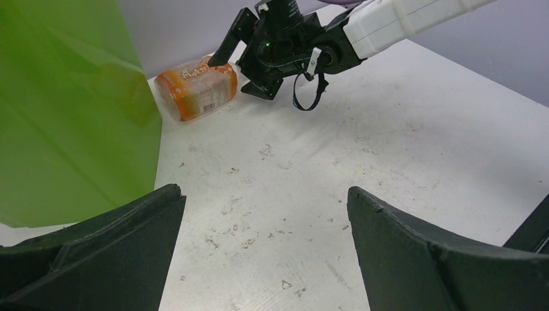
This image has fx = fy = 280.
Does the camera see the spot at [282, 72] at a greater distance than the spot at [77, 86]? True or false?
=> true
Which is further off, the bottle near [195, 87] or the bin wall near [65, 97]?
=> bottle
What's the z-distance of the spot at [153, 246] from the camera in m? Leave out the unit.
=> 0.114
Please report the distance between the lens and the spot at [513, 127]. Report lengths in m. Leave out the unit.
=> 0.527
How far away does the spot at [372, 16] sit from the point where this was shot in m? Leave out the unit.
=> 0.320
